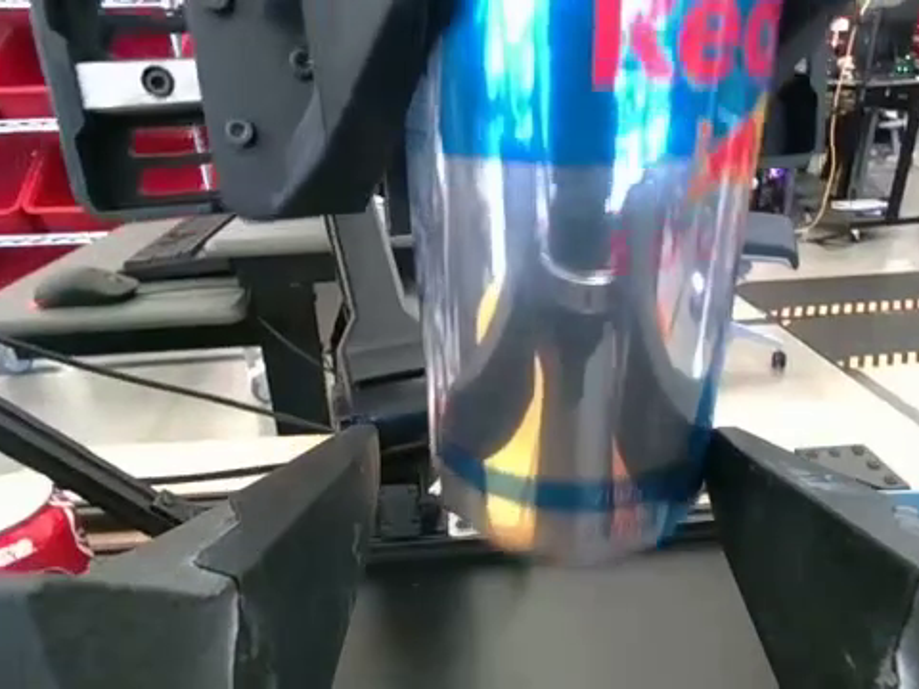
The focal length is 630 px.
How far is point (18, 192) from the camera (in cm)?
203.3
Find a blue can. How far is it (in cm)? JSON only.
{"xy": [584, 127], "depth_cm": 7.4}
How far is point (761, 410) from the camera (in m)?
2.235
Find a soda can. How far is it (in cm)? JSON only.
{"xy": [2, 527], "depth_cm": 30.3}
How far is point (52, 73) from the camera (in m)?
0.118
